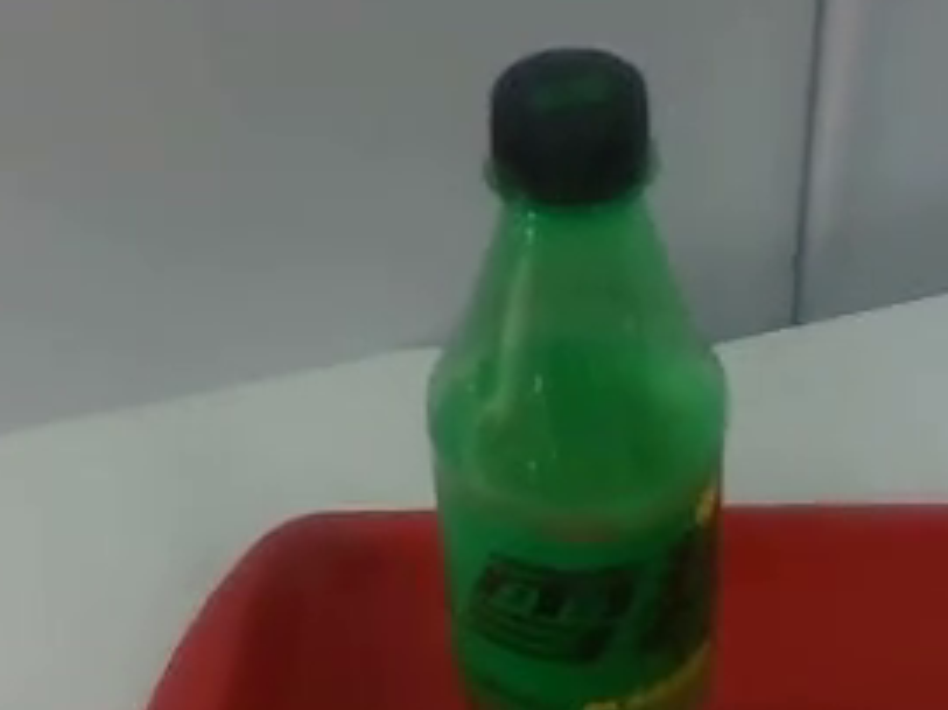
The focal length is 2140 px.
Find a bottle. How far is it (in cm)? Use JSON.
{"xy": [571, 386], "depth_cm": 41.1}
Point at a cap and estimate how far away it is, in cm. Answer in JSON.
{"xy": [571, 145], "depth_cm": 37.4}
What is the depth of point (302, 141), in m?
0.632
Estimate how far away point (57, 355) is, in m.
0.665
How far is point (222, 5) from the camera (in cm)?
59.3
